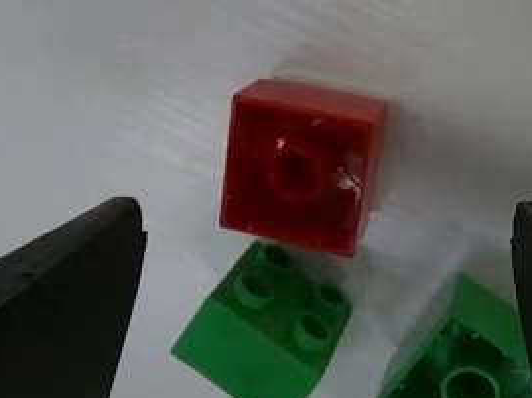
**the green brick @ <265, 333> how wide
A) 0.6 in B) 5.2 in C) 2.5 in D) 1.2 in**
D

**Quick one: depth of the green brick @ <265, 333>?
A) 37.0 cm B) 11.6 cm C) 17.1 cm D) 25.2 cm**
C

